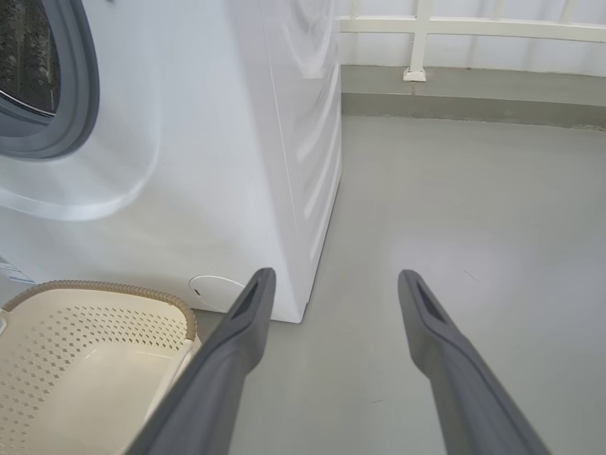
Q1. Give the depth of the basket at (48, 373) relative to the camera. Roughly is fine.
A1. 45 cm

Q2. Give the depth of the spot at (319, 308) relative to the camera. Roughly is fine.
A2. 50 cm

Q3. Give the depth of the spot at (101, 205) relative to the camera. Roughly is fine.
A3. 37 cm

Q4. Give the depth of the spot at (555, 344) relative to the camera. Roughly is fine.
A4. 40 cm

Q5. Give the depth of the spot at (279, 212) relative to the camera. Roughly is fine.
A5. 32 cm

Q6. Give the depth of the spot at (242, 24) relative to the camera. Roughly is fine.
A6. 20 cm

